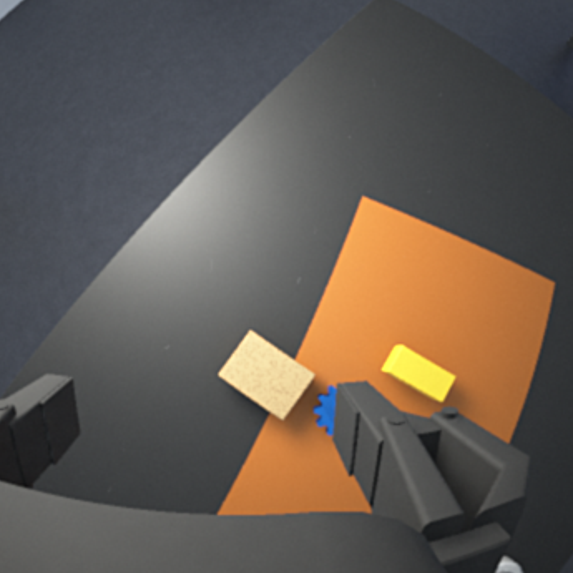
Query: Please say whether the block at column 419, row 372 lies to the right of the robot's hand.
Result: yes
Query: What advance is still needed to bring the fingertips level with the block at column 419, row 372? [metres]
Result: 0.238 m
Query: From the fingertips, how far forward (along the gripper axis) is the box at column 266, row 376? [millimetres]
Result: 261 mm
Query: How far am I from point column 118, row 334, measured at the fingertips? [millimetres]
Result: 350 mm
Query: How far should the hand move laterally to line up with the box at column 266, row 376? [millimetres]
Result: right by 39 mm
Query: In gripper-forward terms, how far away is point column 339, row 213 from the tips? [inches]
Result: 13.1 in
